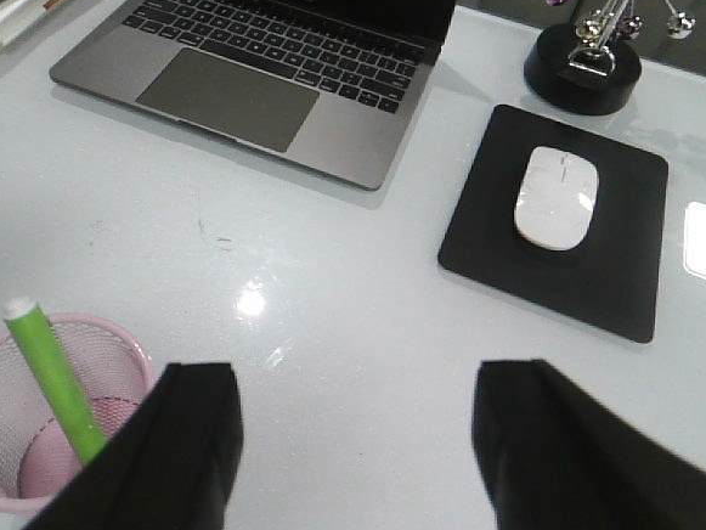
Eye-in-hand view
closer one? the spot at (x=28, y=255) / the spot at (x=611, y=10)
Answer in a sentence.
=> Between the spot at (x=28, y=255) and the spot at (x=611, y=10), the lens is nearest to the spot at (x=28, y=255).
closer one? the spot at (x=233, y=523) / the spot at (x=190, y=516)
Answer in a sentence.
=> Between the spot at (x=233, y=523) and the spot at (x=190, y=516), the lens is nearest to the spot at (x=190, y=516).
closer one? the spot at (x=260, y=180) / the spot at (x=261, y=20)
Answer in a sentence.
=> Between the spot at (x=260, y=180) and the spot at (x=261, y=20), the lens is nearest to the spot at (x=260, y=180).
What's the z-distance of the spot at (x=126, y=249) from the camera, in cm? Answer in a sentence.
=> The distance from the camera to the spot at (x=126, y=249) is 42.6cm.
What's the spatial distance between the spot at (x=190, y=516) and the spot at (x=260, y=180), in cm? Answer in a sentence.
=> The Euclidean distance from the spot at (x=190, y=516) to the spot at (x=260, y=180) measures 41.5cm.
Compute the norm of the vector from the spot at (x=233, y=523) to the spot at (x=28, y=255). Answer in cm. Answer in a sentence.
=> Between the spot at (x=233, y=523) and the spot at (x=28, y=255), the distance is 23.1cm.
